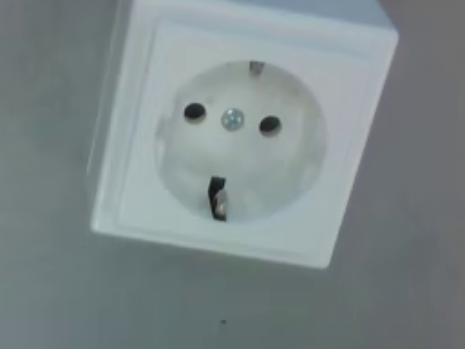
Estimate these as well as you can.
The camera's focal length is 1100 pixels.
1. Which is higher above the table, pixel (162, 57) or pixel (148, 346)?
pixel (162, 57)
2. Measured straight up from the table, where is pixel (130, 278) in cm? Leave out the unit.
0.0
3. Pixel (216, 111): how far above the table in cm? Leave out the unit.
3.3
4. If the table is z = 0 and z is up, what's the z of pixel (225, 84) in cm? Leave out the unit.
3.7
